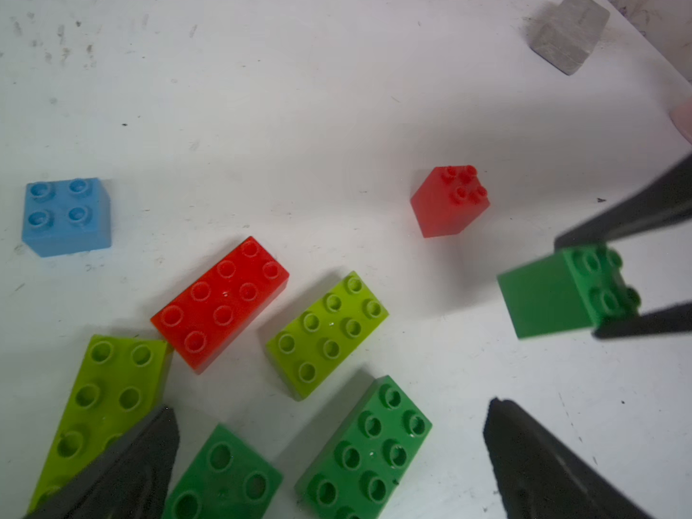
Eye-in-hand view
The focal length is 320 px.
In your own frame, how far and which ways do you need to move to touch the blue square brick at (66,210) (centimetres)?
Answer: 13.4 to the left, 2.7 up and 8.6 forward
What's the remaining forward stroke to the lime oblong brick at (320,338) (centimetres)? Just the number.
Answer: 6.5
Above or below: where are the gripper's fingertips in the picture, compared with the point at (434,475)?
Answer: above
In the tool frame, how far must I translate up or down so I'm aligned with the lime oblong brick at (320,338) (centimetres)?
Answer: 3.1 down
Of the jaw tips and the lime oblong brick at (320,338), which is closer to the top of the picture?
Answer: the lime oblong brick at (320,338)
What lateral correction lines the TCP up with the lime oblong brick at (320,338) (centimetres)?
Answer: 0.8 to the left
